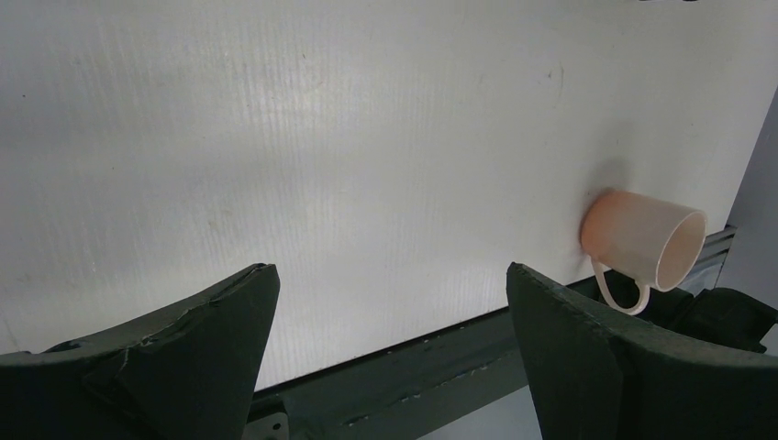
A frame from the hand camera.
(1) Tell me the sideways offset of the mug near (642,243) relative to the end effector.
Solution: 244 mm right.
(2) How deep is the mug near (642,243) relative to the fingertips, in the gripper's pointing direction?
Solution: 154 mm.
